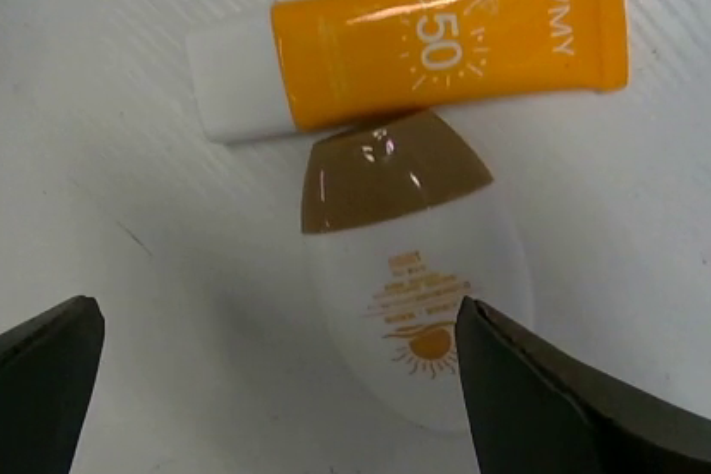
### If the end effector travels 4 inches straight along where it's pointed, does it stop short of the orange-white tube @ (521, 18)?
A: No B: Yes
A

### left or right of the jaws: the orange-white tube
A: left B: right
B

